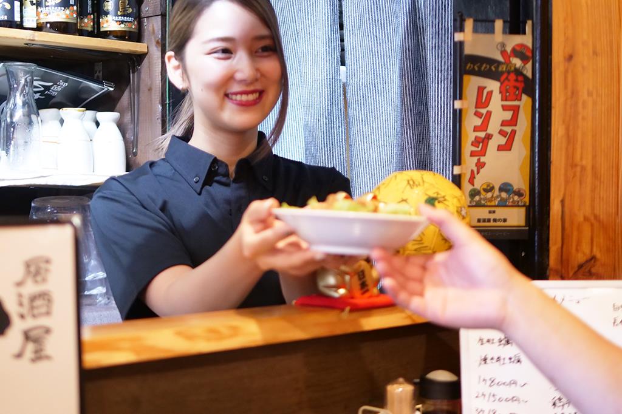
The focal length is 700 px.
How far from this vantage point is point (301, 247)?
1022mm

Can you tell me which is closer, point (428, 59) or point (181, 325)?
point (181, 325)

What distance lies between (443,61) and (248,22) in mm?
931

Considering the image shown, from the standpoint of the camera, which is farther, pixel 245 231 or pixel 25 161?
pixel 25 161

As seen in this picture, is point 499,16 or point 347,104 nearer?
point 499,16

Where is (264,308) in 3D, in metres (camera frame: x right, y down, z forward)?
(-0.08, 0.18, 1.27)

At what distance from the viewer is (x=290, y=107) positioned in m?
2.64

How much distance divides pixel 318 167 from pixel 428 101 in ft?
2.26

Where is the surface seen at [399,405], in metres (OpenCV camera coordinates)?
(0.15, 0.35, 1.22)

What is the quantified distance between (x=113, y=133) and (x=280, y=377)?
5.55 feet

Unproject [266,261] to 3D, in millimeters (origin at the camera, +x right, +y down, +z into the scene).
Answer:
(-66, 80, 1031)

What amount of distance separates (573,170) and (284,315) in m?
0.91

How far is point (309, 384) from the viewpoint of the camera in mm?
1185

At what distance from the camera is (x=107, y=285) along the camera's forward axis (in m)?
2.56

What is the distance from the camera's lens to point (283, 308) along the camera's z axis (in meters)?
1.25

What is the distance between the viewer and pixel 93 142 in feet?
8.46

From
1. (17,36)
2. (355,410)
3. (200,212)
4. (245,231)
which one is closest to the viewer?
(245,231)

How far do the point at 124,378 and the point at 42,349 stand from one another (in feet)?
0.84

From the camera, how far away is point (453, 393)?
129 cm

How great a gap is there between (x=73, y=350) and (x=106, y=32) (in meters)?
2.07

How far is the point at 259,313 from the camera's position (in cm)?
118

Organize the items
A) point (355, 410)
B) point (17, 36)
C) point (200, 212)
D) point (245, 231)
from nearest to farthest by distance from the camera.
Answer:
1. point (245, 231)
2. point (355, 410)
3. point (200, 212)
4. point (17, 36)

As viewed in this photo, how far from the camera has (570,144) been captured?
170 centimetres
